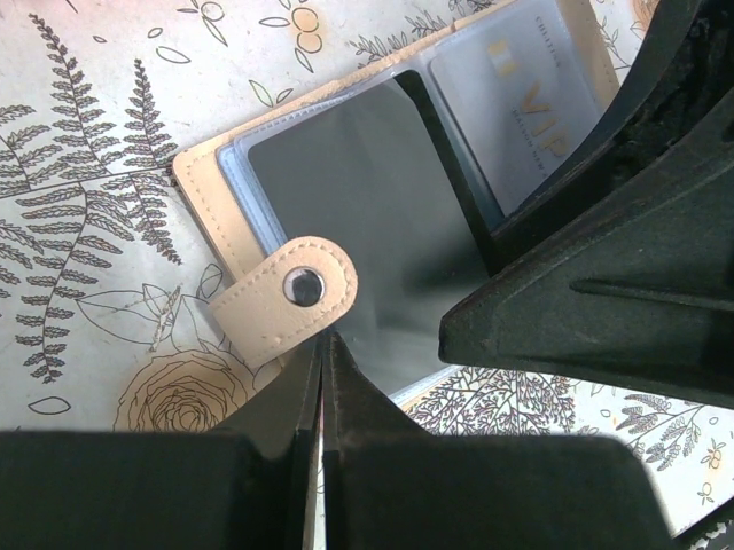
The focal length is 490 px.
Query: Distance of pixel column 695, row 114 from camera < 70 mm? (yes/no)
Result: no
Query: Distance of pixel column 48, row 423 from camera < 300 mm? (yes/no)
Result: yes
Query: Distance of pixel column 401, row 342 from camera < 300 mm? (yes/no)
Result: yes
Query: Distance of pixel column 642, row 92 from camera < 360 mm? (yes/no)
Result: yes
